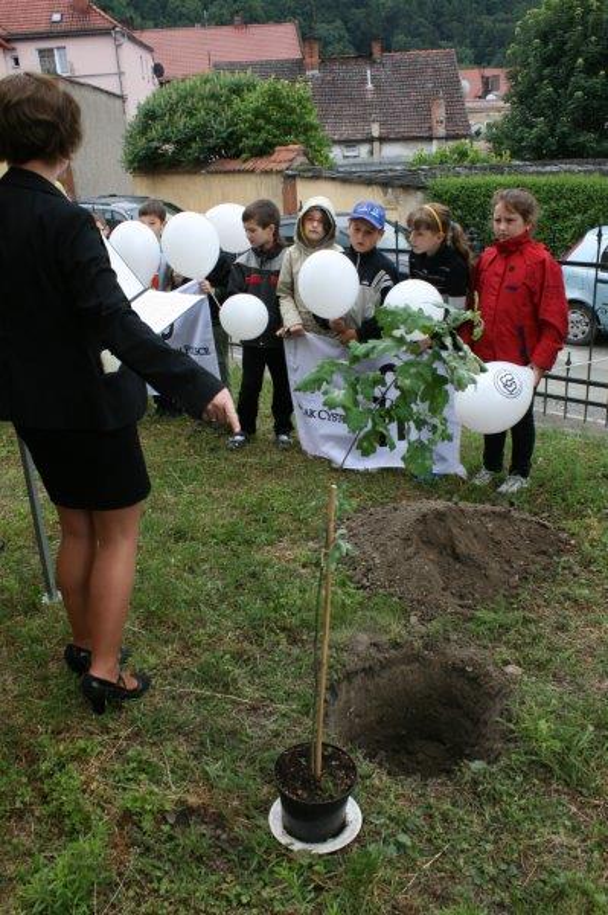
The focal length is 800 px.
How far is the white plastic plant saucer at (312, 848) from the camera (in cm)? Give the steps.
Endpoints: (268, 825), (362, 824)
Actual size ≈ 28.2 cm
Size in the image = √((362 - 268)² + (825 - 824)²) = 94 px
Distance from the camera = focal length · actual size / size in the image = 800 · 28.2 / 94 = 240.0 cm
